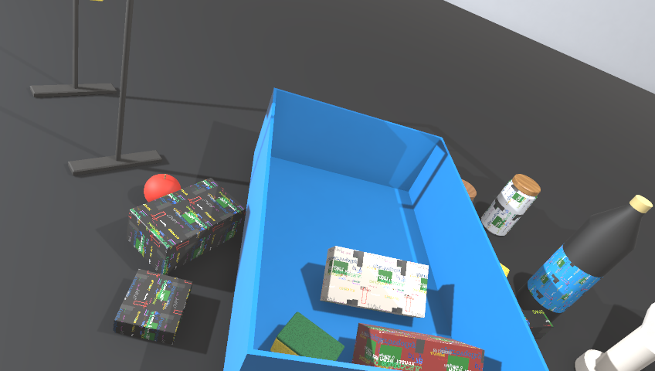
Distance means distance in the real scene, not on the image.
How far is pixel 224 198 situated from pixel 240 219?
1.81 inches

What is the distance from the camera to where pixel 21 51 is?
3.296ft

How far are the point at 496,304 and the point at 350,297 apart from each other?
23.2 cm

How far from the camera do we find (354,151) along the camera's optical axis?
3.365 feet

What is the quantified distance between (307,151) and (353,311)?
15.88 inches

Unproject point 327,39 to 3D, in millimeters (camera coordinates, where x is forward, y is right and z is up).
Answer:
(1768, 2, 586)

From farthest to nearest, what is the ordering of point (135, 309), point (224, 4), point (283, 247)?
point (224, 4) > point (283, 247) > point (135, 309)

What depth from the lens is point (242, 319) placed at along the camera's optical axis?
0.550 m

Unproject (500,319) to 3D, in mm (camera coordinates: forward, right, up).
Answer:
(684, 267, -208)

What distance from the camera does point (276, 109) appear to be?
3.105 ft

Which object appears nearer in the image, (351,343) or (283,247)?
(351,343)

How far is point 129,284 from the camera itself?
0.658m

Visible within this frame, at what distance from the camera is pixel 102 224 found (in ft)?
2.371

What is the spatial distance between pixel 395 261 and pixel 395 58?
1.300 metres

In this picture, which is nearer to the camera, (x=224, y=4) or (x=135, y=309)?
(x=135, y=309)

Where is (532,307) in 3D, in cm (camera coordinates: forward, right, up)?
(90.4, 42.0, -24.9)

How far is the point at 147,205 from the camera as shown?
69.7 cm

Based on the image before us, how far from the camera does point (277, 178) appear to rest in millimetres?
970

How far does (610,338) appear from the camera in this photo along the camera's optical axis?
3.110 feet

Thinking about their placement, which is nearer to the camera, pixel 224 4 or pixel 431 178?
pixel 431 178

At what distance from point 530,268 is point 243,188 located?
27.24 inches

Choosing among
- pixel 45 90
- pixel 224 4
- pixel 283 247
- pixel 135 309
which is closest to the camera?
pixel 135 309

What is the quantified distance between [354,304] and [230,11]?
1.299 meters
